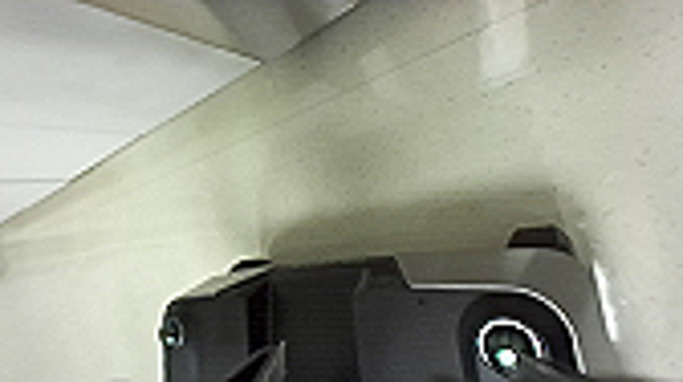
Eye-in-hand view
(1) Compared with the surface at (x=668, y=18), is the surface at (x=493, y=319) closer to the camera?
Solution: yes
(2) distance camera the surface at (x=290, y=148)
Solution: 841 mm
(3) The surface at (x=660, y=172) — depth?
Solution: 491 mm
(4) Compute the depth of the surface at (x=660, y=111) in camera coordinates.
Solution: 492 mm
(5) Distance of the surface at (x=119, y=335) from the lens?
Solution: 1378 mm
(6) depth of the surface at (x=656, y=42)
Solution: 495 mm
